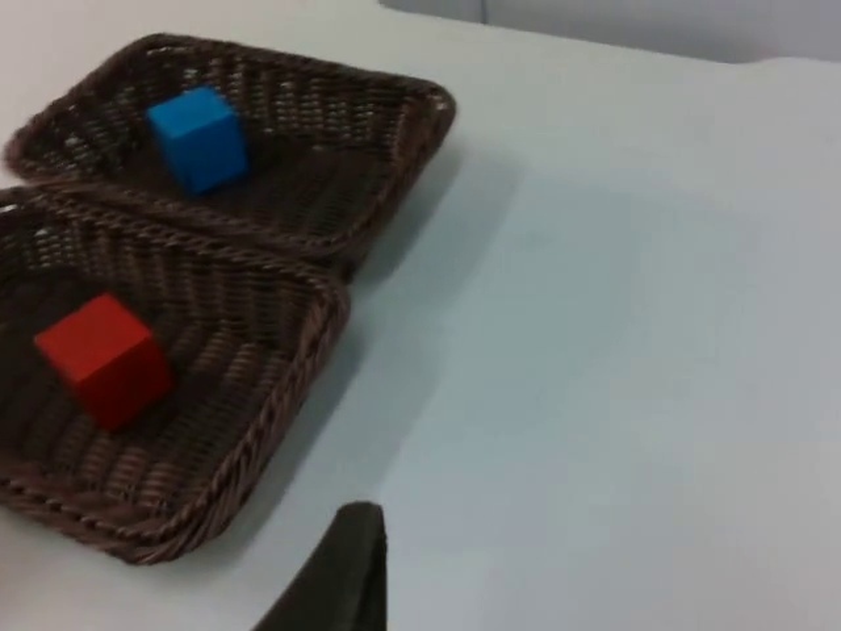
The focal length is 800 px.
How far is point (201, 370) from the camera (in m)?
0.497
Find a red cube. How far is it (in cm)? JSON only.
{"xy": [103, 359], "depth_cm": 44.1}
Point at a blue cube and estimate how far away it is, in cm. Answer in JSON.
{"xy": [197, 140], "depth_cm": 57.3}
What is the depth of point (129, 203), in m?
0.518
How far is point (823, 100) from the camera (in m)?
0.649
